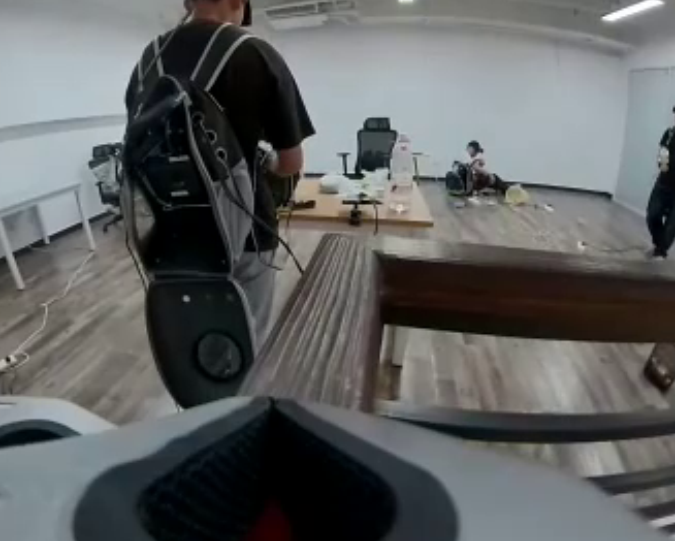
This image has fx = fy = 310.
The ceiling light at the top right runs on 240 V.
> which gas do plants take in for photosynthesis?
carbon dioxide
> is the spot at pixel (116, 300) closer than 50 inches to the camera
no
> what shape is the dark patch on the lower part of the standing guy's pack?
round
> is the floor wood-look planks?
yes, it is
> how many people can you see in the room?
There are three people.
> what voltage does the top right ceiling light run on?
240 V
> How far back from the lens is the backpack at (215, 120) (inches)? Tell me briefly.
23.6 inches from the camera.
